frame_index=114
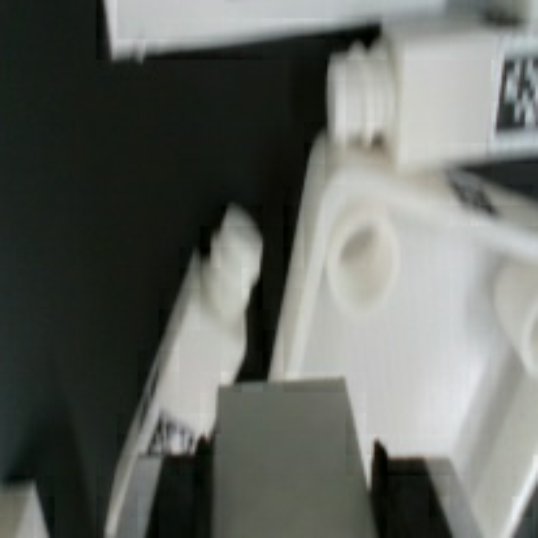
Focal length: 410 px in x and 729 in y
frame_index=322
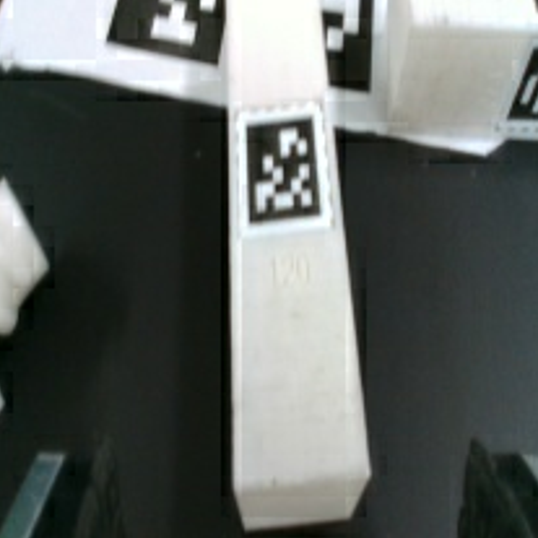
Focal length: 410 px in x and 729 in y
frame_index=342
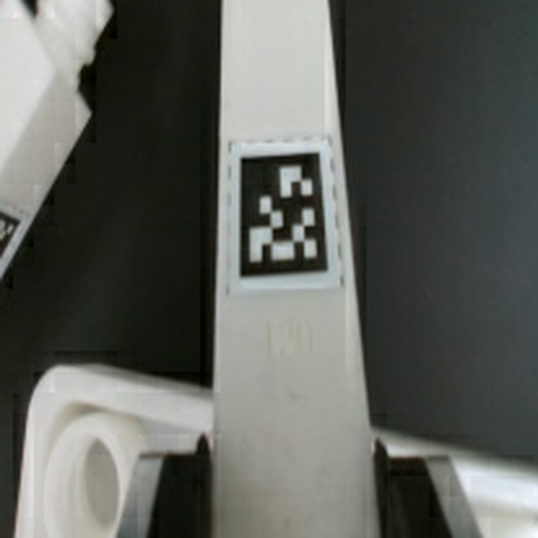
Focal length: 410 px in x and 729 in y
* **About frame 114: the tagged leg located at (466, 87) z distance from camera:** 0.170m
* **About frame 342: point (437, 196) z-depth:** 0.181m
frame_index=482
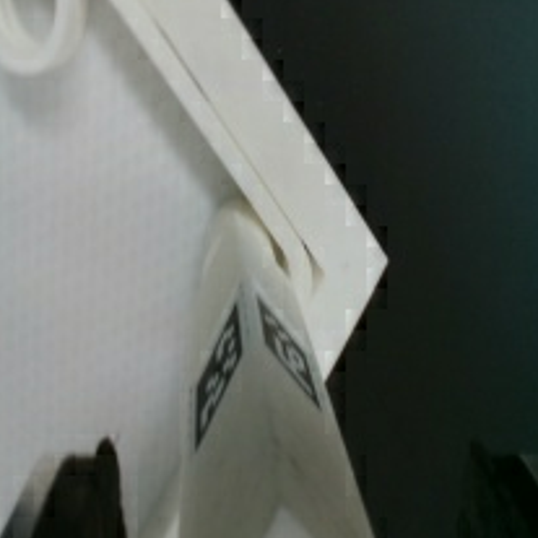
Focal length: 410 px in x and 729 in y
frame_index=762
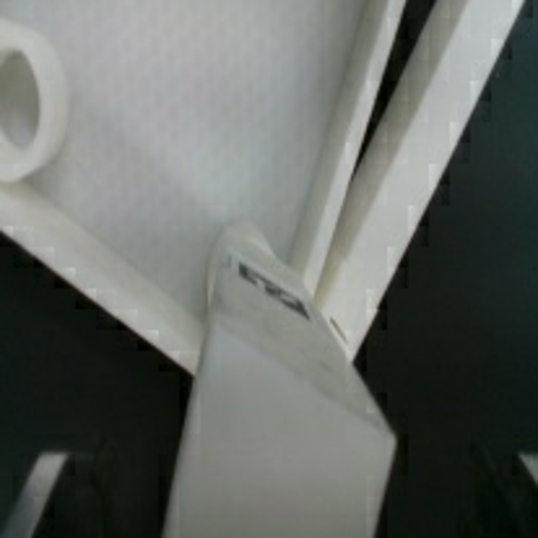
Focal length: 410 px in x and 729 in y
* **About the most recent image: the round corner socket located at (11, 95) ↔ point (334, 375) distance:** 0.159m
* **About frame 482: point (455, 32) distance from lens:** 0.194m
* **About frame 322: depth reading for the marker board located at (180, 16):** 0.172m
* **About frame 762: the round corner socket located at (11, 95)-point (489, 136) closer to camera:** the round corner socket located at (11, 95)
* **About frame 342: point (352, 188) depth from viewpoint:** 0.183m
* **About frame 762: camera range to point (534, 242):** 0.229m
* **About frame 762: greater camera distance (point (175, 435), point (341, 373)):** point (175, 435)
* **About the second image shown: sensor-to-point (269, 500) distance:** 0.095m
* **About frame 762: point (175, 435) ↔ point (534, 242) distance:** 0.203m
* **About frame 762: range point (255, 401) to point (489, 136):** 0.196m
